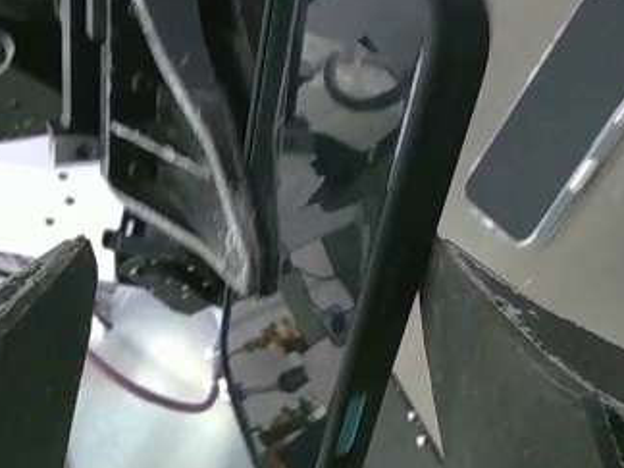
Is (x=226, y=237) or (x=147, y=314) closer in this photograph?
(x=226, y=237)

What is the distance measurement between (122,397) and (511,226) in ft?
1.689

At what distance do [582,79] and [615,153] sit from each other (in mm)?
47

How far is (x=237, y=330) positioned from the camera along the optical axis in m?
0.223

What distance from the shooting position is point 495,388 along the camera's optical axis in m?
0.101

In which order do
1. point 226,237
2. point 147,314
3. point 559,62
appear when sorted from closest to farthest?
point 226,237 → point 559,62 → point 147,314

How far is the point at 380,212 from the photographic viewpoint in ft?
0.441

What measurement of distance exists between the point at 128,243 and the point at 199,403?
0.216m

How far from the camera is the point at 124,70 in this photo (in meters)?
0.228

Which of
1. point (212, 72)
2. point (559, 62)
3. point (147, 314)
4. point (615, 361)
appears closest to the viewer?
point (615, 361)

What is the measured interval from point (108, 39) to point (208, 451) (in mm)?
462

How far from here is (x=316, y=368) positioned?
0.172m

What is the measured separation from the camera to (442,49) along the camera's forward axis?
11.4 cm

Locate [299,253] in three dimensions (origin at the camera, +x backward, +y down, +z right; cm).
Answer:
(-17.5, 0.4, -0.3)

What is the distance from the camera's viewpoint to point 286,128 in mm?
177

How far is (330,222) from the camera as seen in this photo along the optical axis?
0.158 m

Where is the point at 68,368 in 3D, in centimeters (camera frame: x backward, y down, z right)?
(-12.7, 2.2, -4.1)

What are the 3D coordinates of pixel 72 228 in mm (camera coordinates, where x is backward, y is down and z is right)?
(-502, -4, -161)

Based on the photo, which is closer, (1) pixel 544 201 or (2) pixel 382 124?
(2) pixel 382 124

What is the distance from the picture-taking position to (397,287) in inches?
5.61

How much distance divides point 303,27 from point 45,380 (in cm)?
9.0

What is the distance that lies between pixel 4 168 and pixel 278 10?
386mm

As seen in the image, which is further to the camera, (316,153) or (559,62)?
(559,62)
